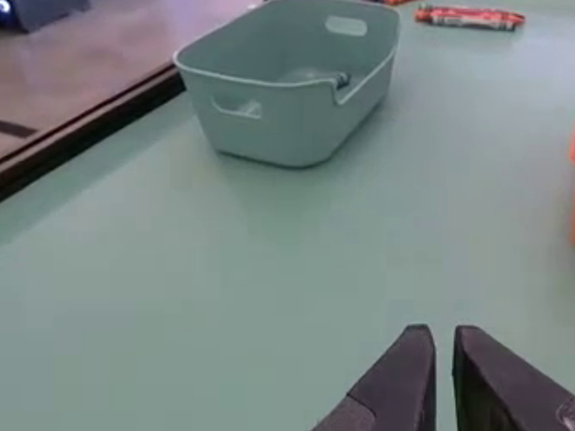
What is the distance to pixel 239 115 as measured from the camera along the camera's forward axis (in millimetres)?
346

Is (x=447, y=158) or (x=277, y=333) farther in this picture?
(x=447, y=158)

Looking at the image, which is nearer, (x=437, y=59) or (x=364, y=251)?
(x=364, y=251)

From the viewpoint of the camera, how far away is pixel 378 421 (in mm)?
65

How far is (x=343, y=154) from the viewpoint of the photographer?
1.287 feet

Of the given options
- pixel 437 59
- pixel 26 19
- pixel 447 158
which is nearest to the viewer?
pixel 447 158

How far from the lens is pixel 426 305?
28.1cm

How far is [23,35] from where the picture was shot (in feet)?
9.485

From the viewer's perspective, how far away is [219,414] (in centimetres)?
23.9

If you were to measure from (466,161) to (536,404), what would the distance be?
0.324 metres

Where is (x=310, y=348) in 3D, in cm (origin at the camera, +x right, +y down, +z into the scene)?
(1.1, 6.3, 26.4)

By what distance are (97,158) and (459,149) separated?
0.820 ft

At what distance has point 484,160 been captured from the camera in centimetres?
37.1

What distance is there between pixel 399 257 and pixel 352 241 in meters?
0.030

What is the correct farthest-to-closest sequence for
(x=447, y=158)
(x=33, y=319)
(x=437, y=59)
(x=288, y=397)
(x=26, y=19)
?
1. (x=26, y=19)
2. (x=437, y=59)
3. (x=447, y=158)
4. (x=33, y=319)
5. (x=288, y=397)

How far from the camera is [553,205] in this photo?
325 mm

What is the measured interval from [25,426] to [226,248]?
12.9cm

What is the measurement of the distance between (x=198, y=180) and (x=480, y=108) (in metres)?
0.222

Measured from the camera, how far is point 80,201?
0.380 m

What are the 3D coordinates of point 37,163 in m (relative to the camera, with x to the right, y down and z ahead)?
(-0.159, -0.032, 0.400)

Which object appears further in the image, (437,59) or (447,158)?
(437,59)

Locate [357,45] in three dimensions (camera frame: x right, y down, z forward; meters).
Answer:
(0.056, -0.131, 0.441)

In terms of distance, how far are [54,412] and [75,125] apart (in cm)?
22.9
